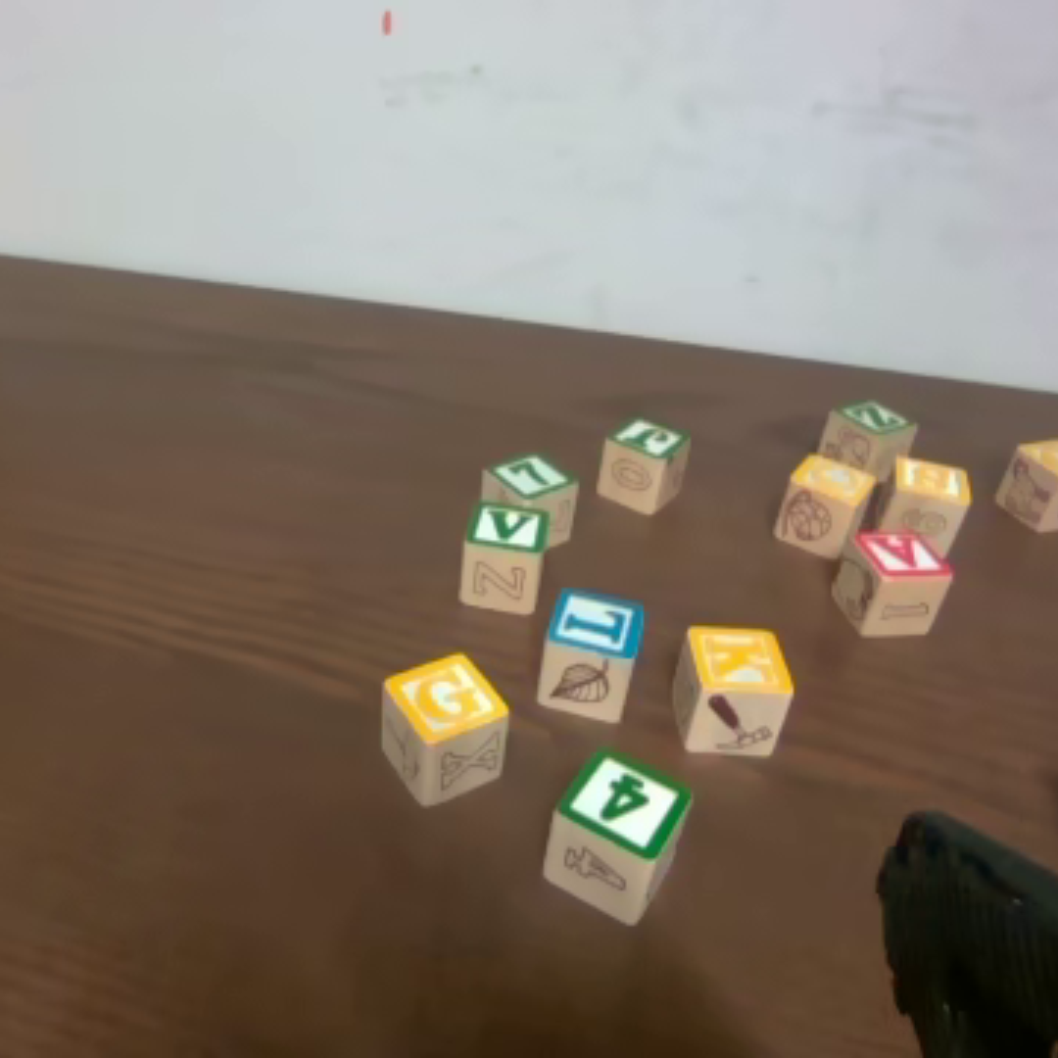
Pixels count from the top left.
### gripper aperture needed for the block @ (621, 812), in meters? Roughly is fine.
around 0.03 m

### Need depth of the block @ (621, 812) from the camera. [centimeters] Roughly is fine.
around 26 cm

